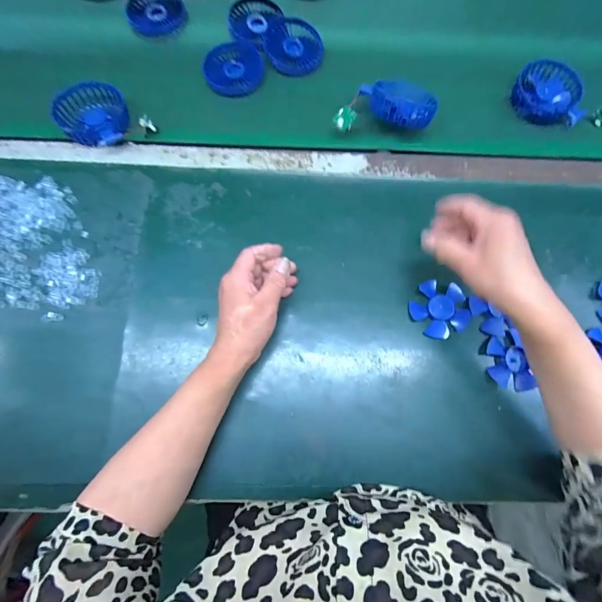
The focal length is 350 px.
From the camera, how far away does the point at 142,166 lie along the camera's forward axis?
468 mm

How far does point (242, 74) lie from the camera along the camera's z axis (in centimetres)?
50.9

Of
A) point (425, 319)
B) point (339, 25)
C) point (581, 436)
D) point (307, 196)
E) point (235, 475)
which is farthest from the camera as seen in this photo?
point (339, 25)

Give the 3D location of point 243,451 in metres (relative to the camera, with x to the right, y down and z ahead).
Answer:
(-0.062, 0.165, 0.383)

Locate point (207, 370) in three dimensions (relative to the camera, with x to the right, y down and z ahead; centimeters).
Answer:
(-8.9, 6.8, 34.3)

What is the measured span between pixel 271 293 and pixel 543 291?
0.250 metres

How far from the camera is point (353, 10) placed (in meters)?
0.584

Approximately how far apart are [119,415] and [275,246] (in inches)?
10.24

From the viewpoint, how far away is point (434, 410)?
1.286 feet

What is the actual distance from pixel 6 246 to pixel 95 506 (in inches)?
12.72

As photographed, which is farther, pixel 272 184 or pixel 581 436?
pixel 272 184

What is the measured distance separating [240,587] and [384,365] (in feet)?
0.820

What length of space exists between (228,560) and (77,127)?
516mm

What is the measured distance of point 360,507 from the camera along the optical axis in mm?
300

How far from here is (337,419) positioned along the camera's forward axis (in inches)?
15.47

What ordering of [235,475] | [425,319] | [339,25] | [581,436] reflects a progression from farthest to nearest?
[339,25], [425,319], [235,475], [581,436]

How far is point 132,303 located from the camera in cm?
42.8

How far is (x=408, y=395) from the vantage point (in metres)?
0.398

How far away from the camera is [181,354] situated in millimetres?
411

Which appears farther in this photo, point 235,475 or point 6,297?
point 6,297

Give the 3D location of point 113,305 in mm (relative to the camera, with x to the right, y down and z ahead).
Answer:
(-223, 5, 430)

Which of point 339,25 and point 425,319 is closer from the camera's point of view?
point 425,319

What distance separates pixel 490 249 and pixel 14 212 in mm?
540
